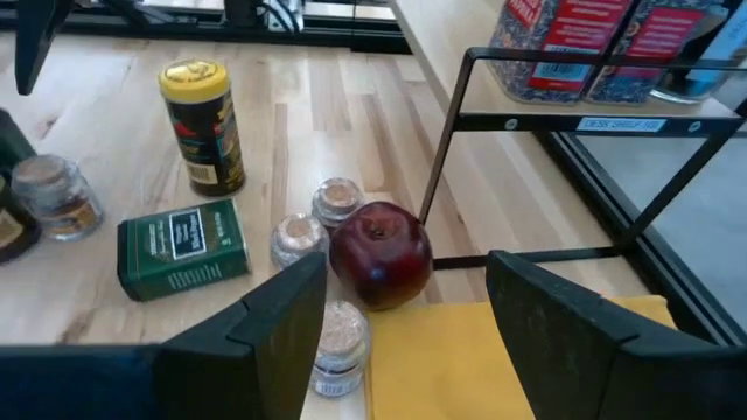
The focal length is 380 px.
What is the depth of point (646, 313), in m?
0.28
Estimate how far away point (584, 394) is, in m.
0.07
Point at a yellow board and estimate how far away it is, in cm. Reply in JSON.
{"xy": [441, 377], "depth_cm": 24.5}
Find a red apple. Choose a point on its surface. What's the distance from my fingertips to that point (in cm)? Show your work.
Where the fingertips would meet: pixel (409, 272), depth ≈ 10.9 cm
Red apple: pixel (379, 245), depth ≈ 23.3 cm
Ahead = object depth - fingertip depth = 23.3 - 10.9 = 12.4 cm
Right of the fingertips ≈ -0.6 cm
Down from the fingertips ≈ 0.5 cm
Distance = sqrt(ahead^2 + right^2 + down^2) = sqrt(12.4^2 + (-0.6)^2 + 0.5^2) = 12.4 cm
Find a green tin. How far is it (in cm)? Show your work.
Position in the image: (180, 245)
Opposite edges: (170, 211), (188, 289)
Size in pixels = sqrt((188 - 170)^2 + (289 - 211)^2) = 80 px
Physical size ≈ 5.9 cm
Depth = focal length * physical size / size in pixels = 380 * 5.9 / 80 = 28.0 cm
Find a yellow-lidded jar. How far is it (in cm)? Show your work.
Position in the image: (193, 81)
Opposite edges: (177, 136), (234, 118)
Size in pixels = sqrt((234 - 177)^2 + (136 - 118)^2) = 60 px
Physical size ≈ 4.6 cm
Depth = focal length * physical size / size in pixels = 380 * 4.6 / 60 = 29.1 cm
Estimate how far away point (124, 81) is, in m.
0.45
